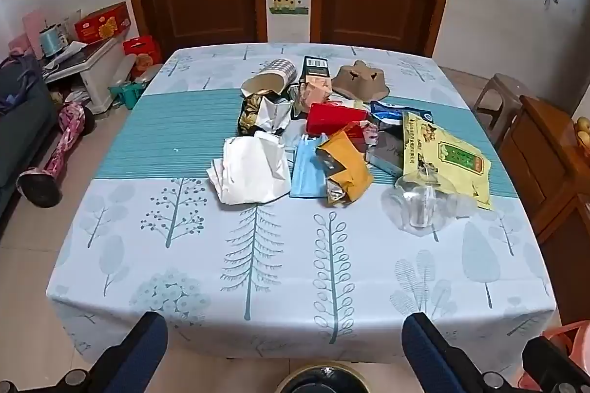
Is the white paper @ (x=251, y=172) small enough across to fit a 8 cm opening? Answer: No.
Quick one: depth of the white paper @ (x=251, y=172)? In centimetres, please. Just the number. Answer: 36.4
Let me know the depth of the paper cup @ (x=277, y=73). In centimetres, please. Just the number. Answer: 44.6
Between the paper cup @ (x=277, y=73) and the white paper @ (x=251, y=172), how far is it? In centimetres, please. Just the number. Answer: 20.7
